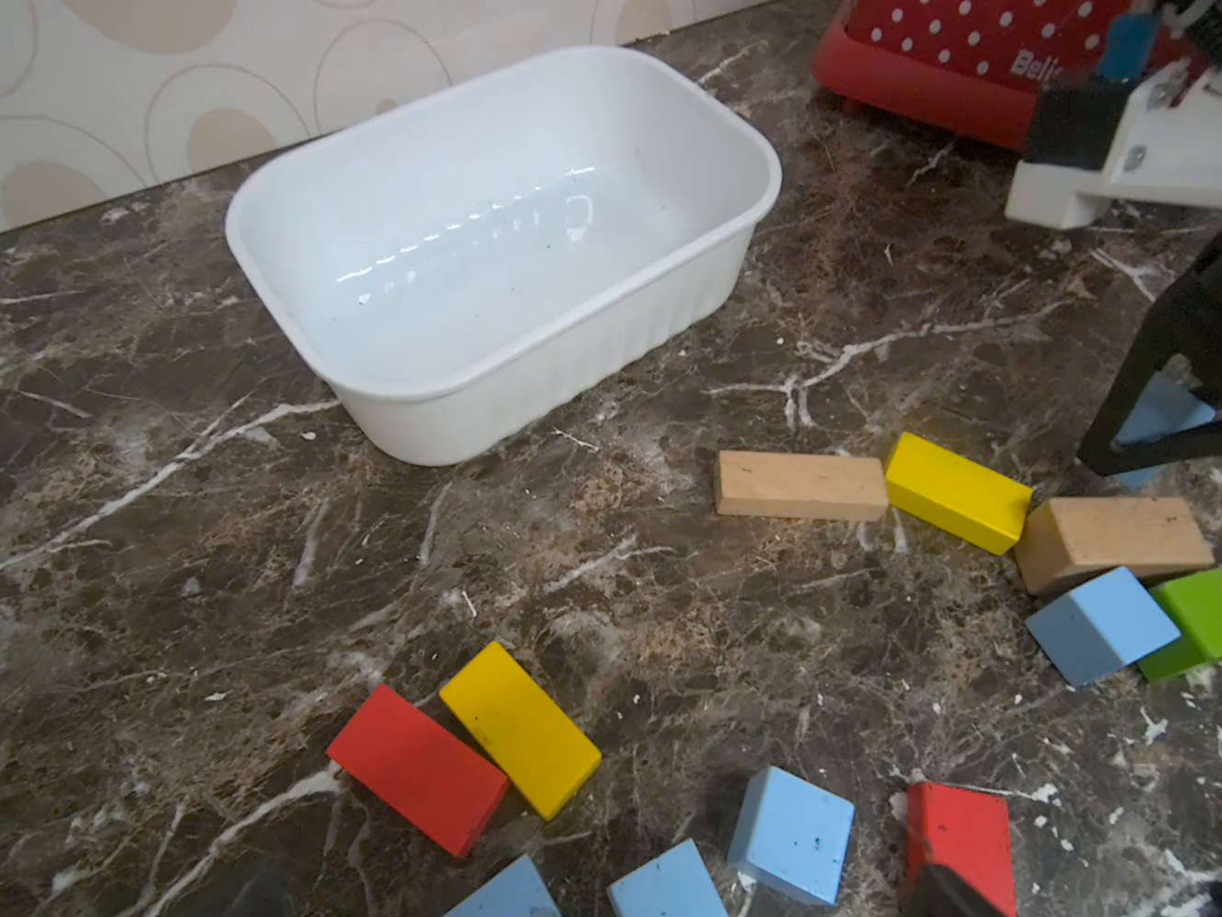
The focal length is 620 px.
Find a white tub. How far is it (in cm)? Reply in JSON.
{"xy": [478, 248], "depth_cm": 35.3}
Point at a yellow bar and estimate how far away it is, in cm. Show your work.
Position in the image: (508, 713)
Edges: (464, 667), (577, 791)
Apparent size = sqrt((577 - 464)**2 + (791 - 667)**2) = 168 px
Physical size ~ 6.0 cm
Distance = focal length * physical size / apparent size = 620 * 6.0 / 168 = 22.1 cm
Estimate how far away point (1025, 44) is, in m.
0.365
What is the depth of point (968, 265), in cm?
37.0
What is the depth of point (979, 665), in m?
0.257
